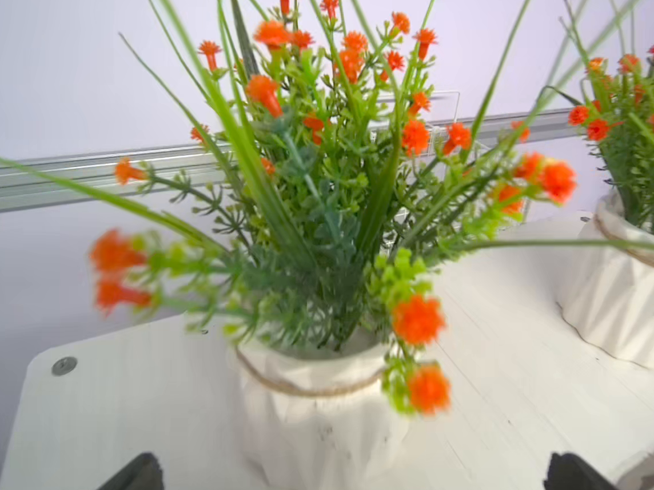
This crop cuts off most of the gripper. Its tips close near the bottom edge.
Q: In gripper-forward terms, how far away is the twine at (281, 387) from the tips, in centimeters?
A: 4.5 cm.
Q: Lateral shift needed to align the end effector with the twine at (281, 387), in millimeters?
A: 30 mm to the left.
